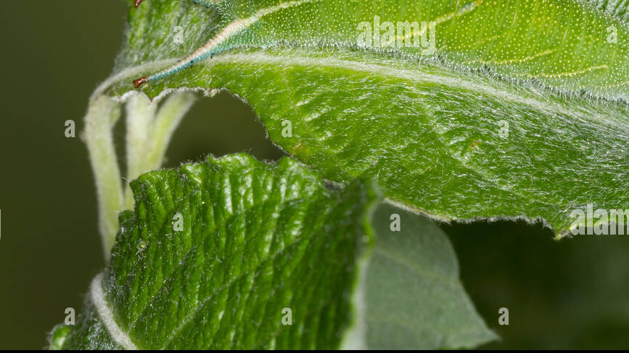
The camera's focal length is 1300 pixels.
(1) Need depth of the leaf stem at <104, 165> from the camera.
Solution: 0.084 m
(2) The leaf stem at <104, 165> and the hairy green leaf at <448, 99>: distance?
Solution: 0.024 m
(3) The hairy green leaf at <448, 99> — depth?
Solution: 0.076 m
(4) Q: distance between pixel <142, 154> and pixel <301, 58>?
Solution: 0.014 m
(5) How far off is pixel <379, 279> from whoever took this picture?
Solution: 0.077 m
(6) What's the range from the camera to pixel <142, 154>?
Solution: 0.085 m
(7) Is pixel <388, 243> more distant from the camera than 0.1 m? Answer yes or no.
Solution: no
